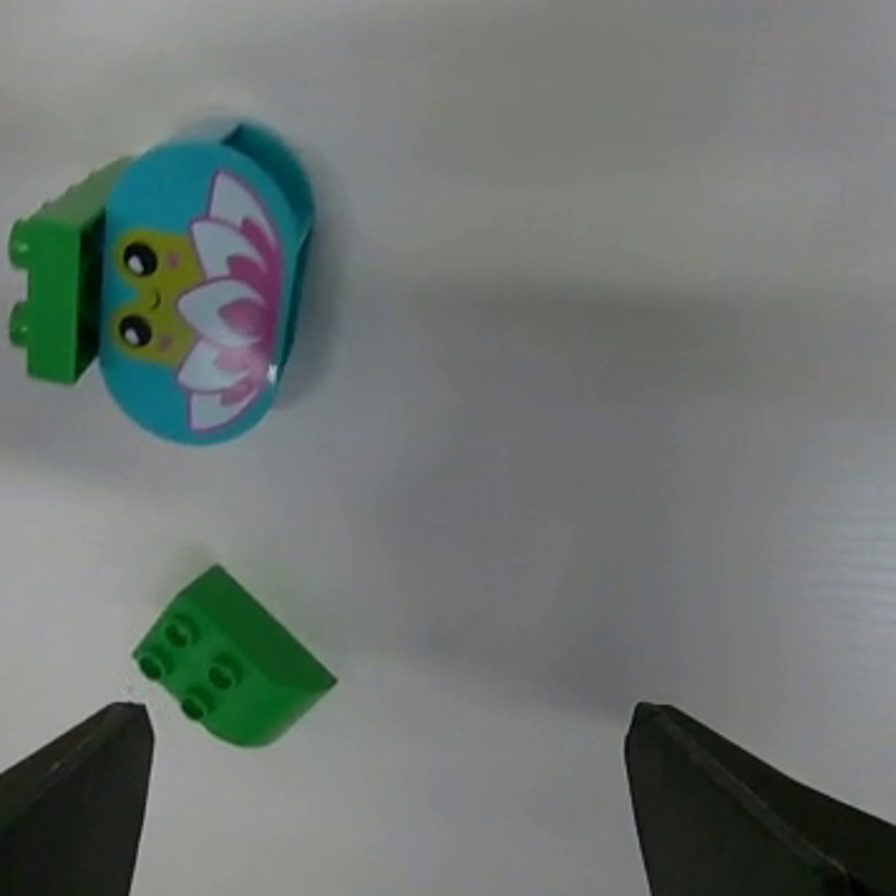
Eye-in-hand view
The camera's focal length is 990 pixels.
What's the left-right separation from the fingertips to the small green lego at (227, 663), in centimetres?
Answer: left by 4.3 centimetres
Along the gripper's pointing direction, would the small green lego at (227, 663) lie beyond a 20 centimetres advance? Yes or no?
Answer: no
